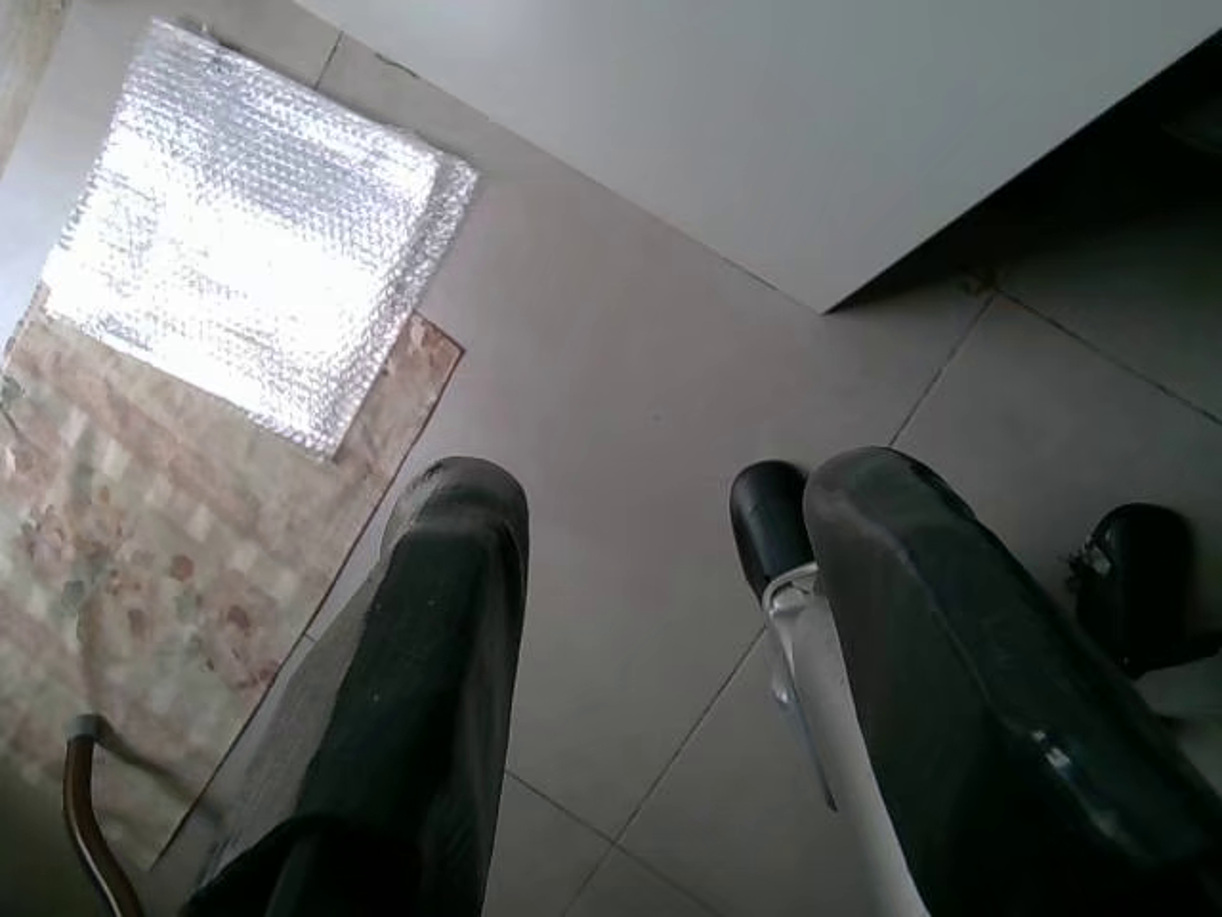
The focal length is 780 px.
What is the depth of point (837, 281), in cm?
48.4
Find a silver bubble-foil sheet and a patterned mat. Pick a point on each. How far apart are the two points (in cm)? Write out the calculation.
Silver bubble-foil sheet: pixel (260, 230), depth ≈ 69.3 cm
Patterned mat: pixel (172, 572), depth ≈ 75.3 cm
Difference across the image ≈ 33.6 cm
Depth difference = 75.3 - 69.3 = 6.0 cm
Total distance = √(difference across the image² + depth difference²) = √(33.6² + 6.0²) = 34.1 cm
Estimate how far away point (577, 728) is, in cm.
71.0
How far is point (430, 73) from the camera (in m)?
0.627
